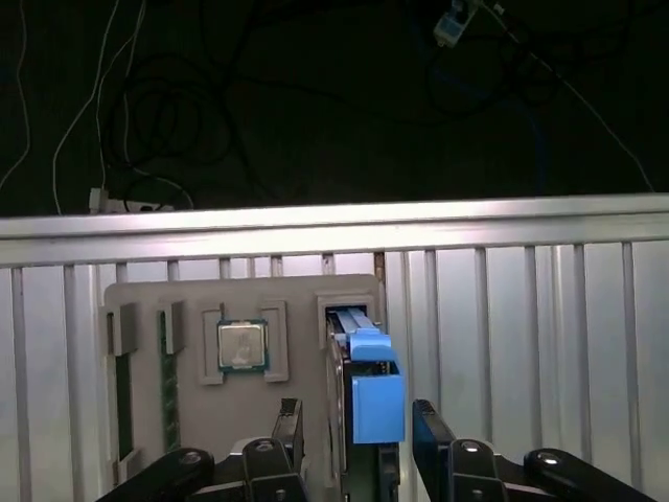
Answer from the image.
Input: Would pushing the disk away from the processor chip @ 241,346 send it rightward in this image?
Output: yes
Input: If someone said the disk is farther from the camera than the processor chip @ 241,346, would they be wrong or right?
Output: wrong
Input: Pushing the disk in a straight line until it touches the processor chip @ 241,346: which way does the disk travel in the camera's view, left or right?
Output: left
